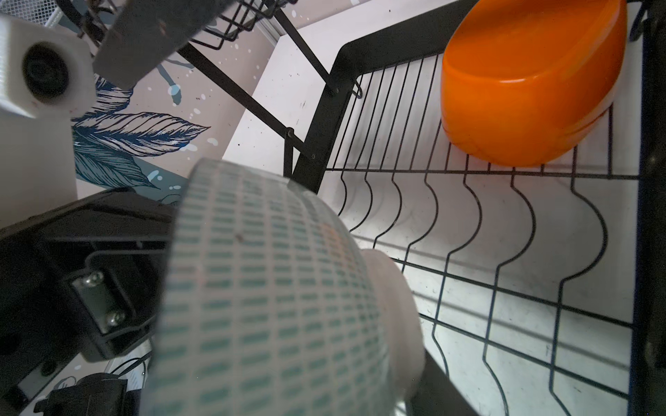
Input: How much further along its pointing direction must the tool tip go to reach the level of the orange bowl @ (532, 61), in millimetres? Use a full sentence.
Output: Counting only the direction the gripper points, the orange bowl @ (532, 61) is ahead of the jaw tips by 98 millimetres.
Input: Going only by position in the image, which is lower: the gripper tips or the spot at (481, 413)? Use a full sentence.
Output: The spot at (481, 413) is lower in the image.
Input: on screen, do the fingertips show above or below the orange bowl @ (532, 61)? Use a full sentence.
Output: The fingertips appear below the orange bowl @ (532, 61) in the picture.
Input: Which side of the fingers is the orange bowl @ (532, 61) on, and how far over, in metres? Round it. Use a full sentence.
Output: The lateral offset of the orange bowl @ (532, 61) from the gripper fingertips is 0.12 metres right.
